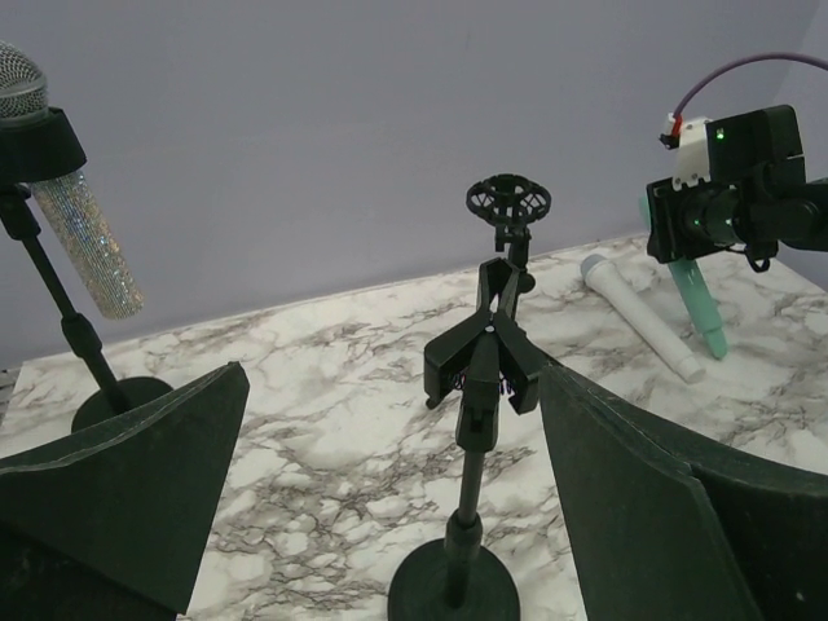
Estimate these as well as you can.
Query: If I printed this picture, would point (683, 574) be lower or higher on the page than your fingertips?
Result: lower
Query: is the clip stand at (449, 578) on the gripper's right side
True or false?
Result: true
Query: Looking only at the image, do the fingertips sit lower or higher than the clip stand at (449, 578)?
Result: higher
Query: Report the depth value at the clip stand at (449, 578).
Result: 376 mm
